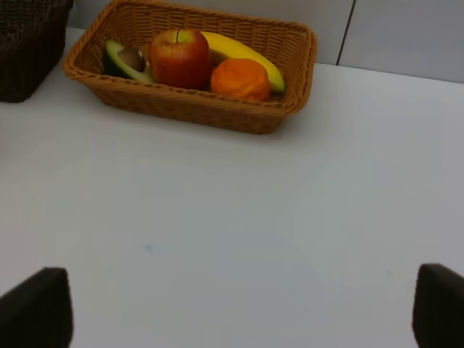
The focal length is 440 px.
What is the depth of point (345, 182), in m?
0.51
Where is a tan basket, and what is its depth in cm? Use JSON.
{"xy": [196, 109], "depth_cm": 52.7}
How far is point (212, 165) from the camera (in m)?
0.52
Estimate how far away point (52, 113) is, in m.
0.57
